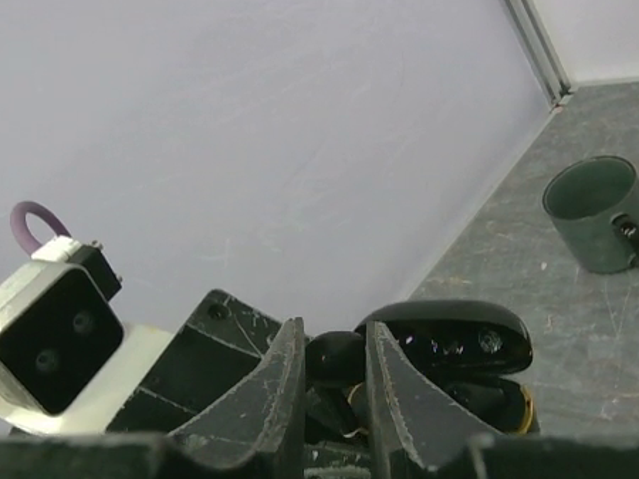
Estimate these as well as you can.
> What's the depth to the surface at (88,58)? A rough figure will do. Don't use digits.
Fifty-seven centimetres
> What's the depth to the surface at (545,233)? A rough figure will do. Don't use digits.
Sixty-five centimetres
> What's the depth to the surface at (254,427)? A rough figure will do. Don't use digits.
Eight centimetres
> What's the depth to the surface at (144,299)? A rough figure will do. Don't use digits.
Sixty-three centimetres
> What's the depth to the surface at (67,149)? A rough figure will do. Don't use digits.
Fifty-seven centimetres
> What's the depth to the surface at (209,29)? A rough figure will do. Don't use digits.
Sixty-two centimetres
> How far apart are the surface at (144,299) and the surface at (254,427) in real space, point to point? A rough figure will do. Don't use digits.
Fifty-eight centimetres
